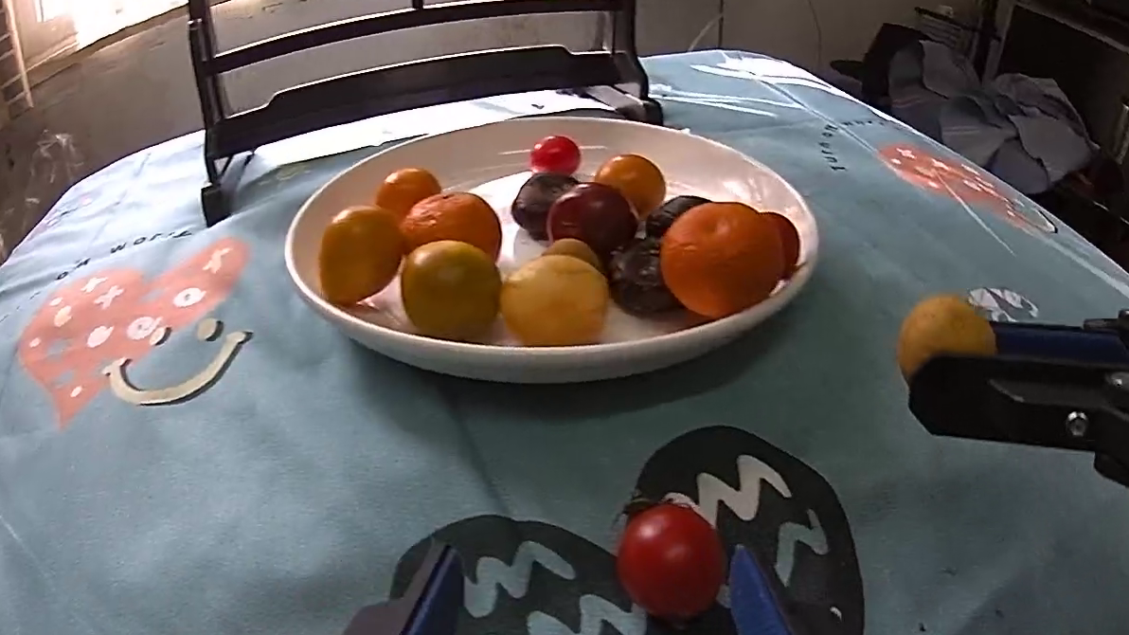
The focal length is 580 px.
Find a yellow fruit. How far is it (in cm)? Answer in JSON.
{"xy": [944, 322], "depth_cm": 11.2}
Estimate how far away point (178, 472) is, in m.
0.176
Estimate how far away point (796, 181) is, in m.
0.351
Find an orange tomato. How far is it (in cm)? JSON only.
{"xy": [724, 254], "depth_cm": 19.2}
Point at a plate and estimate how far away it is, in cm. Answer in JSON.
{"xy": [481, 159], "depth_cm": 34.5}
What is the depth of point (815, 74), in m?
1.149
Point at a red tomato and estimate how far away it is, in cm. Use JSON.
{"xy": [671, 562], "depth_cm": 14.5}
